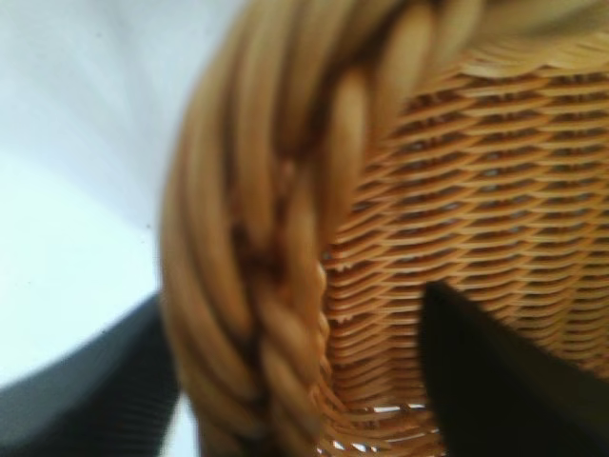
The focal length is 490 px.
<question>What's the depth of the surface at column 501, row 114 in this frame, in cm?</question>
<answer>14.6</answer>
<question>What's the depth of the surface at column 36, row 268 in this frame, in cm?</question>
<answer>13.2</answer>
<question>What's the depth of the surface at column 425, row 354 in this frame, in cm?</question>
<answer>11.7</answer>
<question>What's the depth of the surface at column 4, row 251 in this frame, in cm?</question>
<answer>12.8</answer>
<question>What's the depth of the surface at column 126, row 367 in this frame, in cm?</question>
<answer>8.2</answer>
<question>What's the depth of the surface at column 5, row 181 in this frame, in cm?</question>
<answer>12.1</answer>
